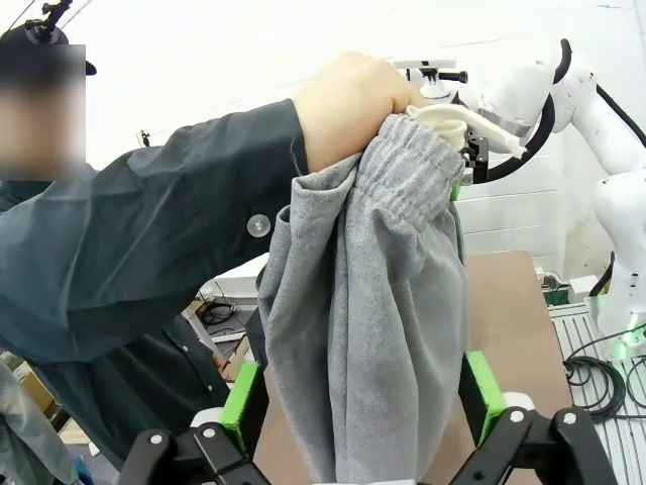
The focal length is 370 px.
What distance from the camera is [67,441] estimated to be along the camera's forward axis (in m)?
1.716

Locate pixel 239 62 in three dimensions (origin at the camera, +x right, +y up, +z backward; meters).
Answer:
(-0.432, 0.971, -1.720)

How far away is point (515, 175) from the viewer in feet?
5.065

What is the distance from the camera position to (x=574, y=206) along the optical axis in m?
1.519

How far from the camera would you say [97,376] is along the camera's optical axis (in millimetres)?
414

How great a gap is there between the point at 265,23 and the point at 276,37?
9.6 cm

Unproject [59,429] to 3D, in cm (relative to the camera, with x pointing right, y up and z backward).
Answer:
(-180.6, -125.4, -181.3)

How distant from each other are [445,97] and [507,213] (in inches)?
57.63

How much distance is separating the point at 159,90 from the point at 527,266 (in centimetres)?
207.6

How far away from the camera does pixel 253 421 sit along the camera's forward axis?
0.394ft

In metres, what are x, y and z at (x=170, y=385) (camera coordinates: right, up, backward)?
(-0.245, -0.223, -0.527)

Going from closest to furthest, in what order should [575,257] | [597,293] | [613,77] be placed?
[597,293], [613,77], [575,257]

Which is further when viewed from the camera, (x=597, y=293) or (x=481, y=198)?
(x=481, y=198)

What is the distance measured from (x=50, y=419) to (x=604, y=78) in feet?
12.654

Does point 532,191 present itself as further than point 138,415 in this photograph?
Yes

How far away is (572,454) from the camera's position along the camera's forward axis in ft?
0.236

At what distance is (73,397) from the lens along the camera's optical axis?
1.272 ft

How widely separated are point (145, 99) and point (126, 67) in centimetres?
26.6

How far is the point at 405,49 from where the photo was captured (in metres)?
1.515

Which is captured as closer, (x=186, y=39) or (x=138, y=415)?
(x=138, y=415)

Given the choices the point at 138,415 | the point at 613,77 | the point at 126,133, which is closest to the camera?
the point at 138,415

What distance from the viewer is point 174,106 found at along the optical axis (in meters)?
1.928

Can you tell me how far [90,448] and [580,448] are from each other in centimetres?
243.1
